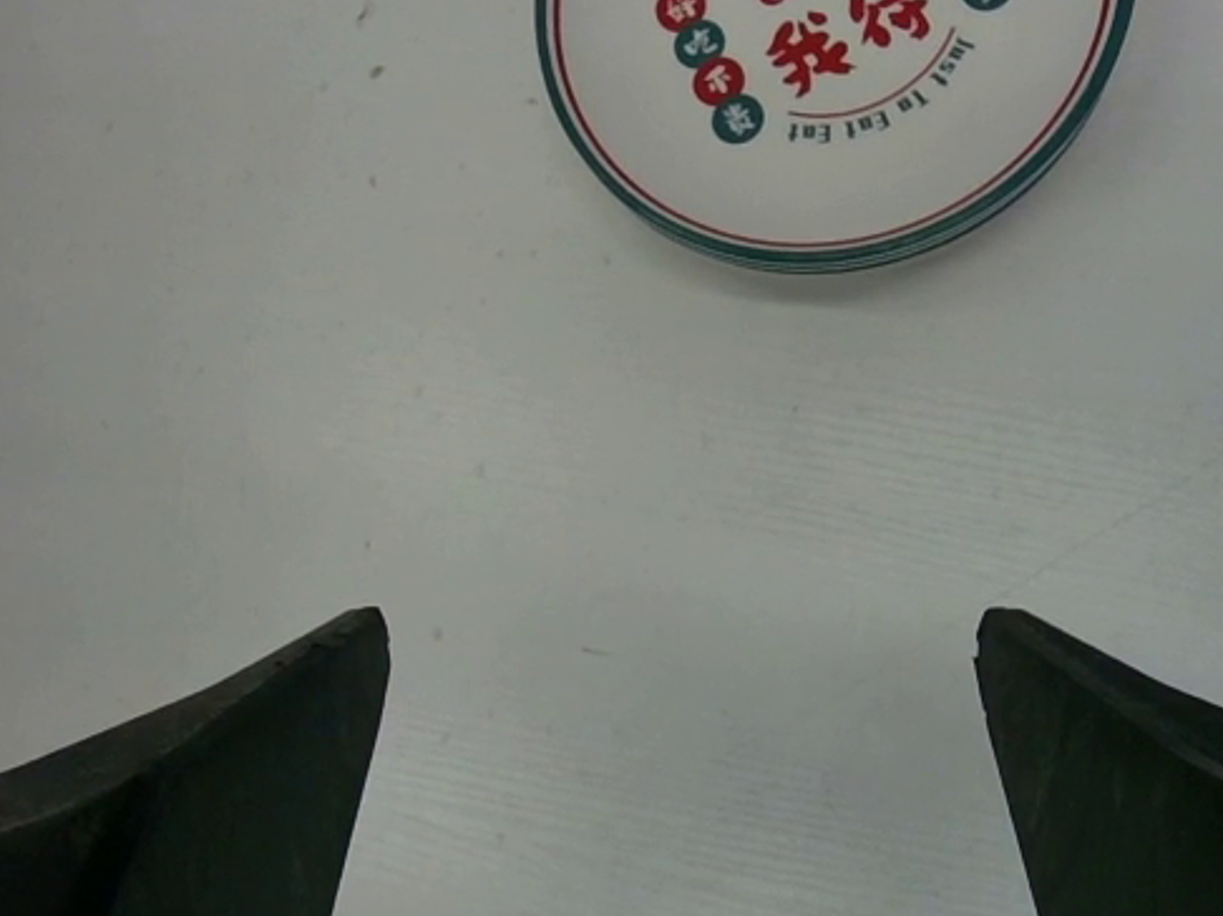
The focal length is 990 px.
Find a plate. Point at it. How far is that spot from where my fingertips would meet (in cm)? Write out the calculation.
Where the fingertips would meet: at (675, 638), depth ≈ 14.9 cm
Plate: at (814, 71), depth ≈ 34.6 cm
Ahead = object depth - fingertip depth = 34.6 - 14.9 = 19.7 cm
Right of the fingertips ≈ 4.6 cm
Down from the fingertips ≈ -16.7 cm
Distance = sqrt(ahead^2 + right^2 + down^2) = sqrt(19.7^2 + 4.6^2 + (-16.7)^2) = 26.2 cm
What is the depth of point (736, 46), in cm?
35.2
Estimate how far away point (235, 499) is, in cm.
39.7
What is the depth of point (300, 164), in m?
0.408
